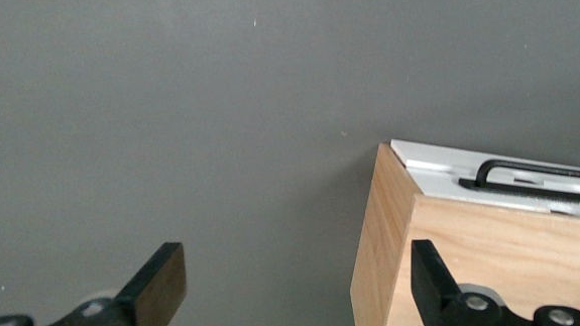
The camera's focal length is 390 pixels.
To point right at the oak-grain box located at <502, 266>, the image-frame shift for the gripper is down.
The off-center distance of the oak-grain box located at <502, 266> from the gripper centerline is 20 centimeters to the right.
The oak-grain box located at <502, 266> lies at roughly 41 centimeters from the camera.
